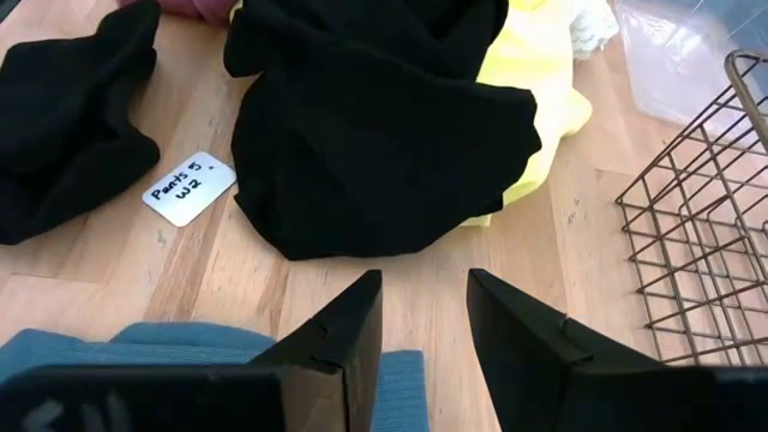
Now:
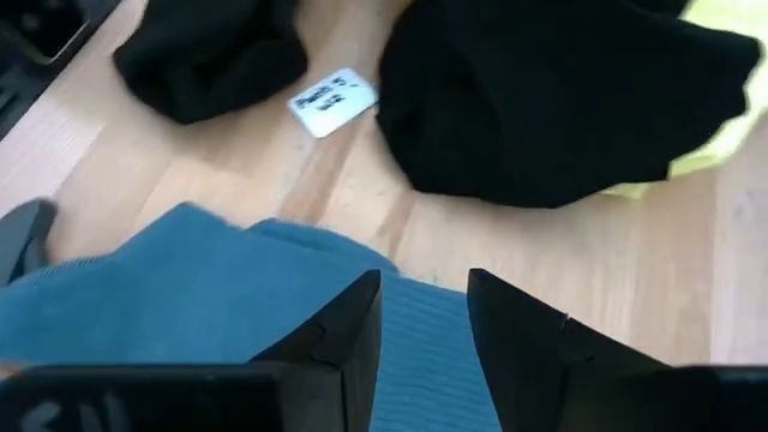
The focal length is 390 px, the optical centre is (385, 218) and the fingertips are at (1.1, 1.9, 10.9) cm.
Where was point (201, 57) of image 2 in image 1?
[27, 166]
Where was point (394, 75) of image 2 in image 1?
[245, 154]
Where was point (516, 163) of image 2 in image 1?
[370, 220]
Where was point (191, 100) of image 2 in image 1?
[19, 215]
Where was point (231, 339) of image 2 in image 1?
out of view
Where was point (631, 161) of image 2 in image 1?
[467, 200]
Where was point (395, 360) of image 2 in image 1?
out of view
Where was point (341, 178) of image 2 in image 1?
[209, 263]
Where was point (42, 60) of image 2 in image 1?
out of view
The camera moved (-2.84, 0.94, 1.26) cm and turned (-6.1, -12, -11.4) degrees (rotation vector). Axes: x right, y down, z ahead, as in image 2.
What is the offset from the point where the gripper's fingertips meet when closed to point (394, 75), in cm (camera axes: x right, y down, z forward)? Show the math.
In image 1: (245, 154)
Lens distortion: small
With the camera's turn undone = (245, 154) rotated by (6.1, 12, 11.4) degrees = (348, 97)
Parallax in x = 348 − 394 = -46 px
Pixels from centre = 348 − 385 = -37 px
Depth = (focal length × move right − pixels from centre × move ahead) / parallax = (390 × (-2.84) − (-37) × 1.26) / (-46) = (-1107.6 − (-46.62)) / (-46) = -1060.98 / (-46) = 23.1 cm
Right of the camera = (x − centre x) × depth / focal length = (394 − 385) × 23.1 / 390 = 0.5 cm
Down from the camera = (y − centre y) × depth / focal length = (75 − 218) × 23.1 / 390 = -8.5 cm
From the fingertips = (right, down, depth) − fingertips = (0.5, -8.5, 23.1) − (1.1, 1.9, 10.9) = (-0.6, -10.4, 12.2) cm
Between the fingers? no
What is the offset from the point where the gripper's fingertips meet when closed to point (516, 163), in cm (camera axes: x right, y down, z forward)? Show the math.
In image 1: (370, 220)
Lens distortion: small
With the camera's turn undone = (370, 220) rotated by (6.1, 12, 11.4) degrees = (456, 183)
Parallax in x = 456 − 516 = -60 px
Pixels from centre = 456 − 385 = 71 px
Depth = (focal length × move right − pixels from centre × move ahead) / parallax = (390 × (-2.84) − 71 × 1.26) / (-60) = (-1107.6 − 89.46) / (-60) = -1197.06 / (-60) = 20.0 cm
Right of the camera = (x − centre x) × depth / focal length = (516 − 385) × 20.0 / 390 = 6.7 cm
Down from the camera = (y − centre y) × depth / focal length = (163 − 218) × 20.0 / 390 = -2.8 cm
From the fingertips = (right, down, depth) − fingertips = (6.7, -2.8, 20.0) − (1.1, 1.9, 10.9) = (5.6, -4.7, 9.1) cm
Between the fingers? no
